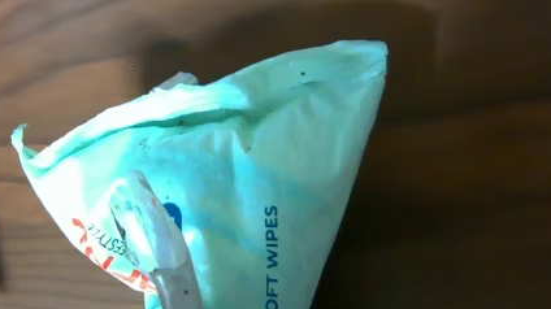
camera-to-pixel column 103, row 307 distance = 13.3 cm
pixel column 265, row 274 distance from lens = 7.3 cm
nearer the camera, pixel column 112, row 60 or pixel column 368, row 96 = pixel column 368, row 96
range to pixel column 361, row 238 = 9.5 cm
